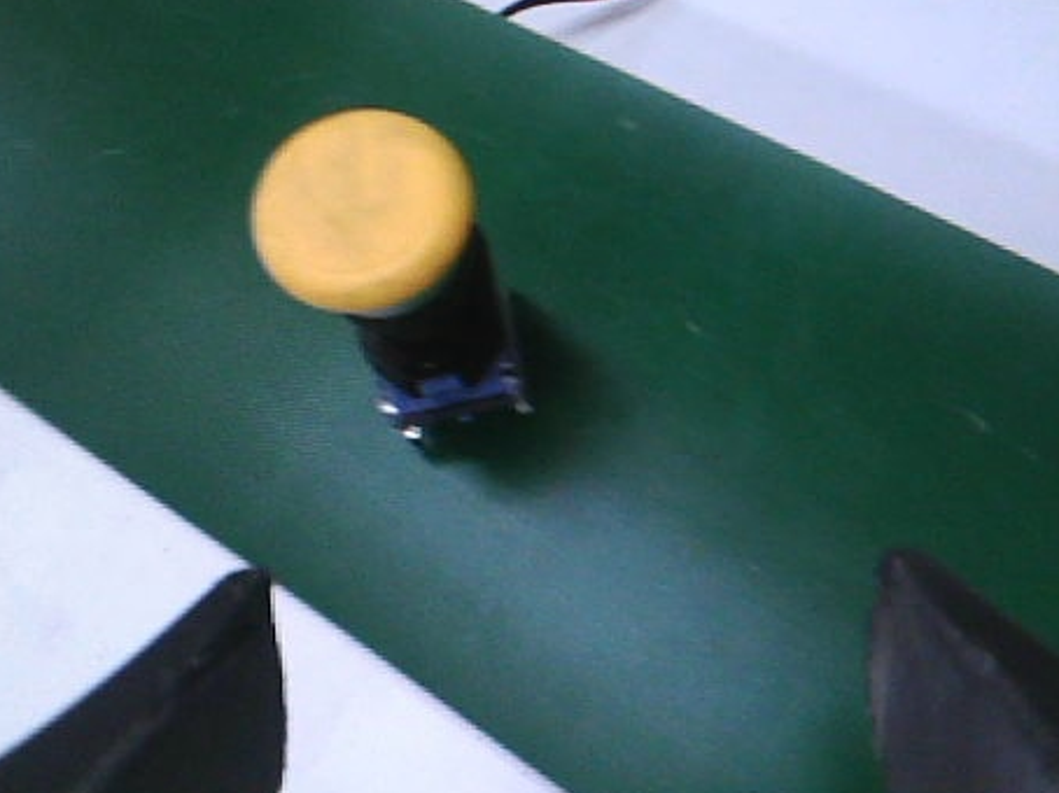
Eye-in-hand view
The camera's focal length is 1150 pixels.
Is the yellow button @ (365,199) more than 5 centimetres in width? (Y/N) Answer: N
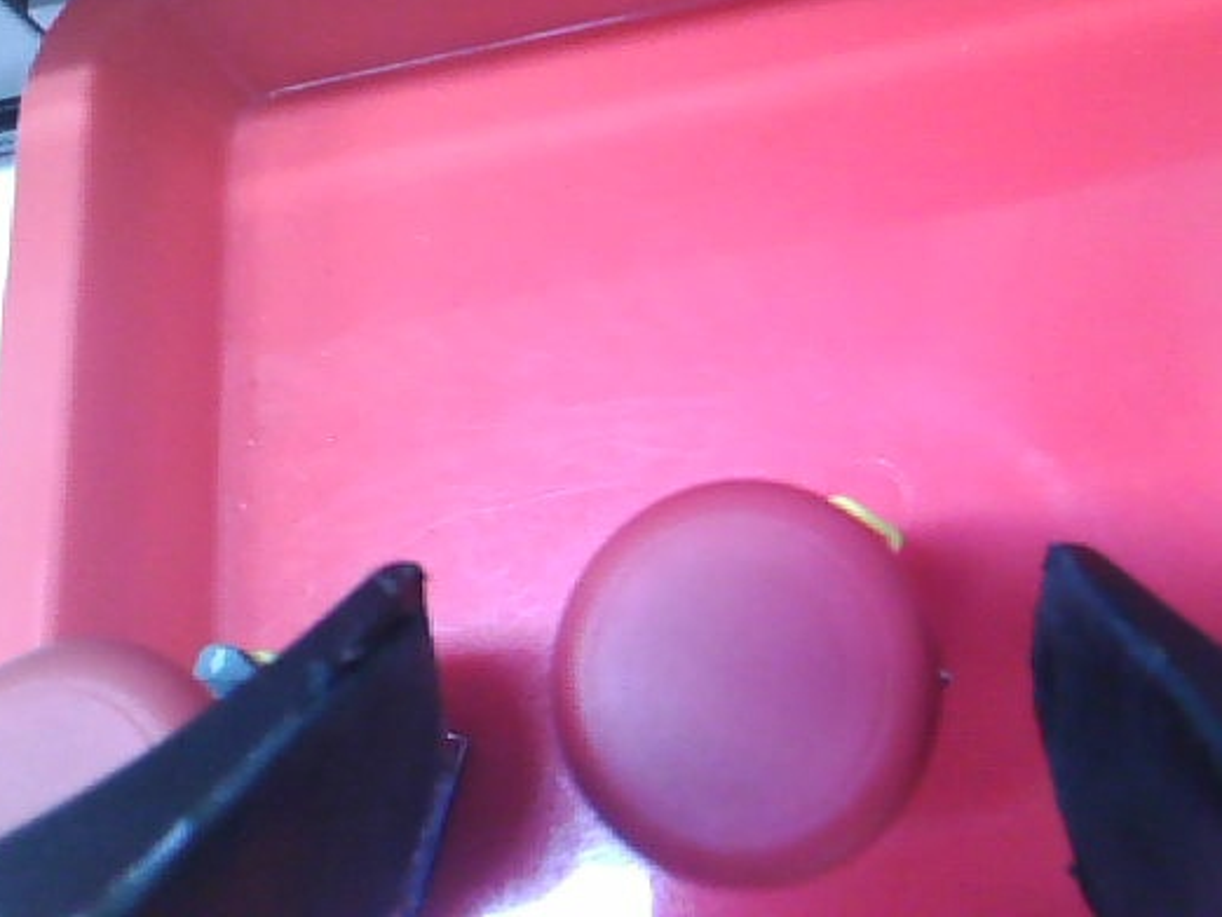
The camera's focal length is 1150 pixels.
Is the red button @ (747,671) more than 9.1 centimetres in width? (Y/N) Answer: N
